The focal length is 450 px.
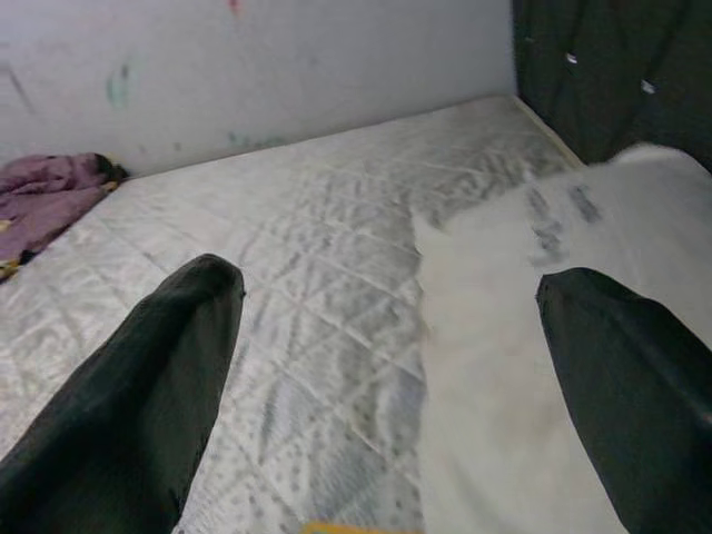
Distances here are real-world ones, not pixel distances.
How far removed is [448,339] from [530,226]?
13.9 cm

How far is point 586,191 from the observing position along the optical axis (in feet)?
1.477

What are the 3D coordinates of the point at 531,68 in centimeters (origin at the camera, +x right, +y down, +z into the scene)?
(41.1, -44.6, 105.3)

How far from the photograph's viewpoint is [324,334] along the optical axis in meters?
0.626

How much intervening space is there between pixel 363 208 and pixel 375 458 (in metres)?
0.544

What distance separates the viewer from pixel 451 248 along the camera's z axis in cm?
51.6

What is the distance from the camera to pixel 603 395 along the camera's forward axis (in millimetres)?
79

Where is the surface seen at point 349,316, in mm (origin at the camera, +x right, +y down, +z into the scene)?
(-6, 79, 645)

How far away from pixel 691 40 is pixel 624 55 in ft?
0.476

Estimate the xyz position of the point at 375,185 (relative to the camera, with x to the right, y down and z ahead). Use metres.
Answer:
(0.045, -0.162, 0.980)

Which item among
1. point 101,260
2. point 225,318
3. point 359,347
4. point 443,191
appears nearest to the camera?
point 225,318

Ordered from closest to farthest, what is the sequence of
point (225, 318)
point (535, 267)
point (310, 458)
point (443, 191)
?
point (225, 318) < point (535, 267) < point (310, 458) < point (443, 191)

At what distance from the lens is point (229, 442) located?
513mm

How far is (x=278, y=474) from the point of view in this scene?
0.465m

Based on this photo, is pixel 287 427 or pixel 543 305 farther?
pixel 287 427

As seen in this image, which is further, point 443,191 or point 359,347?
point 443,191

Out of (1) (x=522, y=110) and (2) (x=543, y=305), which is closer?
(2) (x=543, y=305)

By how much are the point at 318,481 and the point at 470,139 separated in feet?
2.755

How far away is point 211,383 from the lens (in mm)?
84

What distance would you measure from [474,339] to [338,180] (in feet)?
2.403

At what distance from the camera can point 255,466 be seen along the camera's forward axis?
0.480m

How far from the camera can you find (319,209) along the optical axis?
949 millimetres

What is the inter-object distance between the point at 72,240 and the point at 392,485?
110.1 cm
